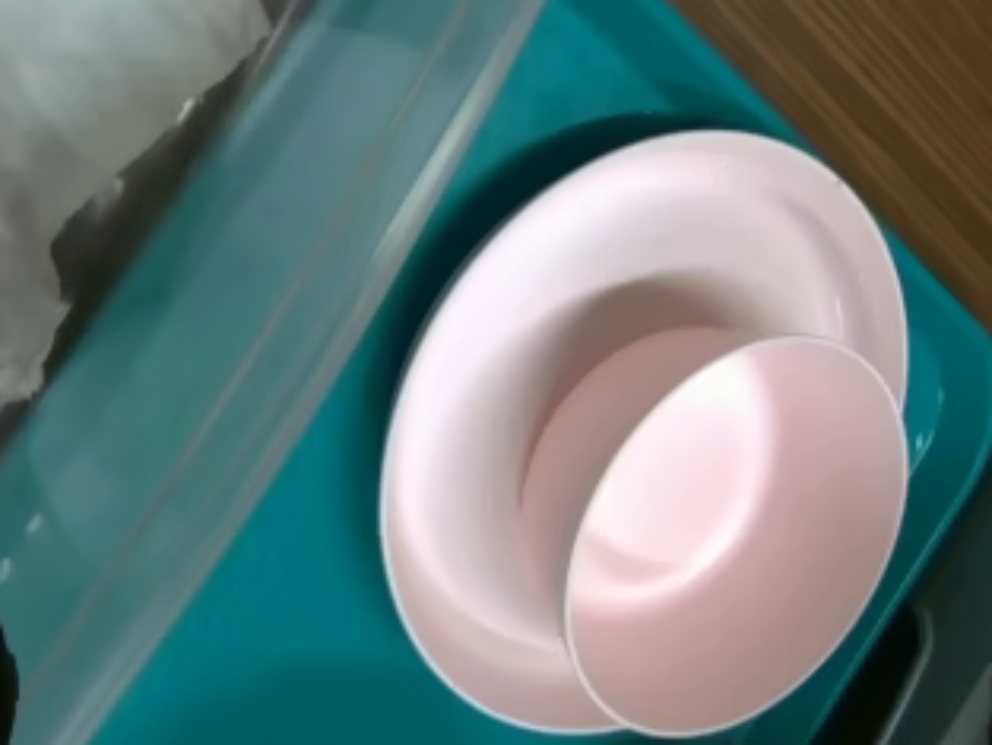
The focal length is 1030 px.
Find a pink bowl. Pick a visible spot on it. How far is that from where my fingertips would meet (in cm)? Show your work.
Where the fingertips would meet: pixel (497, 661), depth ≈ 9.5 cm
Pink bowl: pixel (740, 527), depth ≈ 34.4 cm
Forward = object depth − fingertip depth = 34.4 − 9.5 = 24.9 cm
Right of the fingertips ≈ 7.9 cm
Down from the fingertips ≈ 4.3 cm
Total distance = √(forward² + right² + down²) = √(24.9² + 7.9² + 4.3²) = 26.5 cm
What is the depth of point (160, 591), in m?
0.152
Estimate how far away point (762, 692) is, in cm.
31.2
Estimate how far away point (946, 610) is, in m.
0.377
